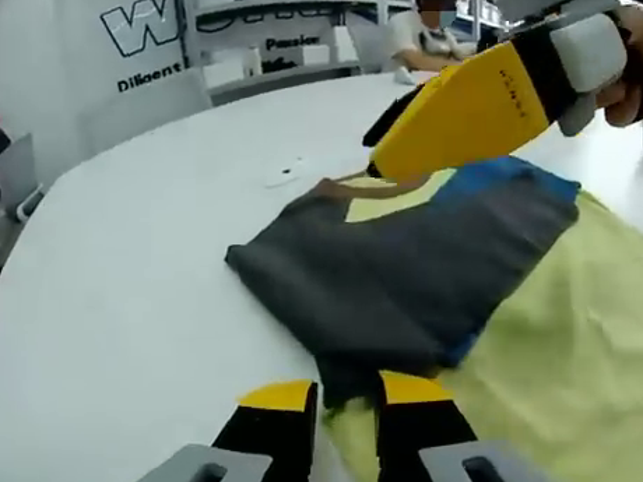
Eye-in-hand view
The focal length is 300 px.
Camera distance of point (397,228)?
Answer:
Roughly 22.4 centimeters.
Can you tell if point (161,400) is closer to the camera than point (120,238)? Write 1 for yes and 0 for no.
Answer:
1
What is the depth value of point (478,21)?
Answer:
Roughly 235.9 centimeters.
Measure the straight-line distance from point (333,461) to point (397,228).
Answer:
Roughly 17.0 centimeters.
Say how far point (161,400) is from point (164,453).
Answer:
Roughly 3.3 centimeters.
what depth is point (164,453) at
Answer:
Roughly 10.9 centimeters.
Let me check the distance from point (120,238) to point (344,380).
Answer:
Roughly 28.3 centimeters.
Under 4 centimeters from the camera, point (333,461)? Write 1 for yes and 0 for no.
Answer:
0
